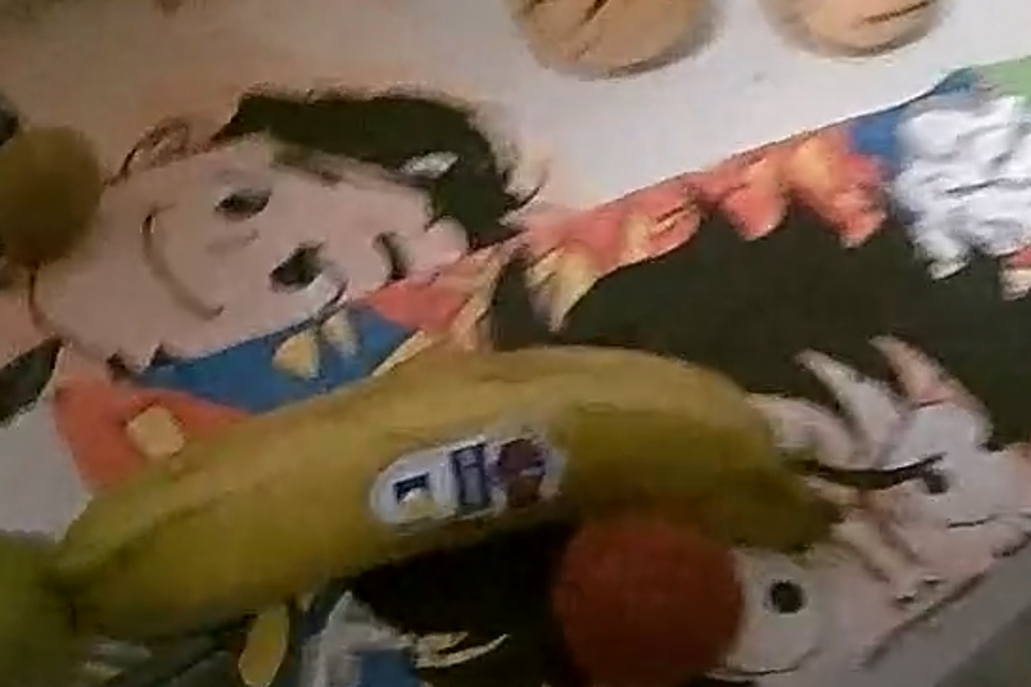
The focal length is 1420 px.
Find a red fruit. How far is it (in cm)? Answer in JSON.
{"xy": [647, 598], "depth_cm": 22.4}
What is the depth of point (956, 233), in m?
0.346
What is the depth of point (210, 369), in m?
0.270
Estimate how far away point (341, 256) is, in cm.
30.4
